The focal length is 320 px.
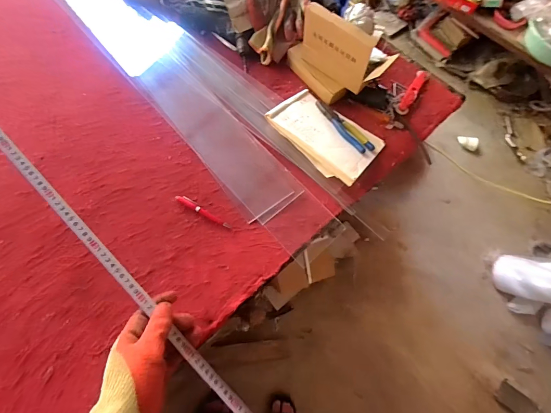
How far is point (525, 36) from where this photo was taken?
1.696 meters

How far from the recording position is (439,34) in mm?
2068

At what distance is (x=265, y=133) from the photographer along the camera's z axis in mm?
777

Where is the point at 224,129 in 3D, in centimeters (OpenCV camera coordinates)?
(-12.5, -18.9, 78.1)

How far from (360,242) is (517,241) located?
38.65 inches

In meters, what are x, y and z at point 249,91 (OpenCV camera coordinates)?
(-0.069, -0.302, 0.829)

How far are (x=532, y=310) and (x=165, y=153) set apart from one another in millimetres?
1689

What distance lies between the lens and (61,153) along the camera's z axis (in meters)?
0.709

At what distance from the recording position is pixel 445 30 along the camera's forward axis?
6.656 ft

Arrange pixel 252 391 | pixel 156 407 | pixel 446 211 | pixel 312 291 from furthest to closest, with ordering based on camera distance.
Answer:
1. pixel 446 211
2. pixel 312 291
3. pixel 252 391
4. pixel 156 407

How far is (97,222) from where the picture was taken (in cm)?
64.8

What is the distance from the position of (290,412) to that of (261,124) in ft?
3.570

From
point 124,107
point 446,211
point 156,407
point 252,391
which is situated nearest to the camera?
point 156,407

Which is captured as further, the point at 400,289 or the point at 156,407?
the point at 400,289

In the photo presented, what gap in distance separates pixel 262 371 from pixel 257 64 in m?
1.137

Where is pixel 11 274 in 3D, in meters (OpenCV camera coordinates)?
(-0.505, 0.128, 0.616)

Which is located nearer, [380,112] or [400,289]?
[380,112]

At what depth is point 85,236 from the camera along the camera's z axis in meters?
0.457

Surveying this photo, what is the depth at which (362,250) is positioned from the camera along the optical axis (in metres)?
1.527

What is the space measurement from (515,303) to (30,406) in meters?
1.768

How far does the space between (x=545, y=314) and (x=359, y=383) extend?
89.1cm

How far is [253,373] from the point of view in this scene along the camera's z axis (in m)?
1.307
